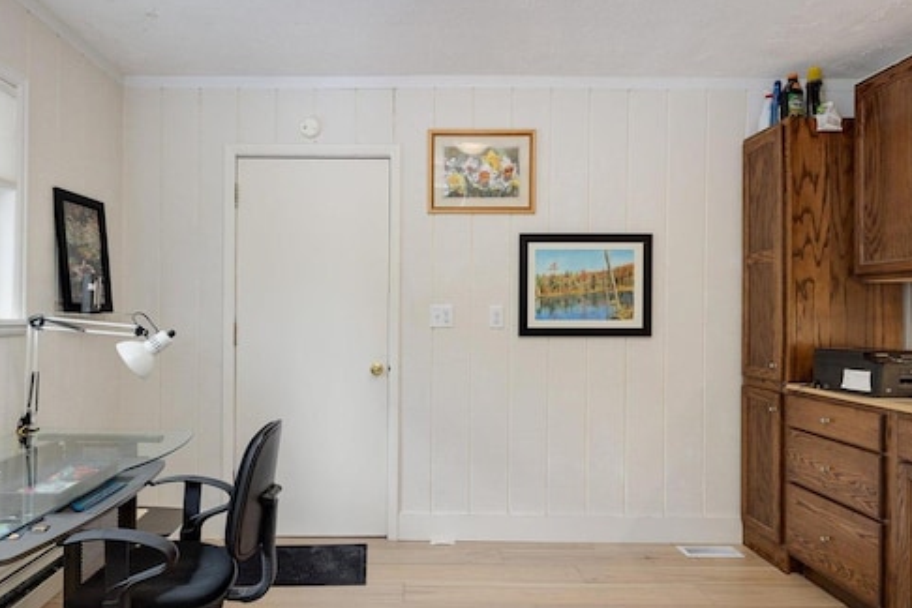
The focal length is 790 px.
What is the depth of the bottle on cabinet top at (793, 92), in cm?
363.7
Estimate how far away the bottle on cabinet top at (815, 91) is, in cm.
363.9
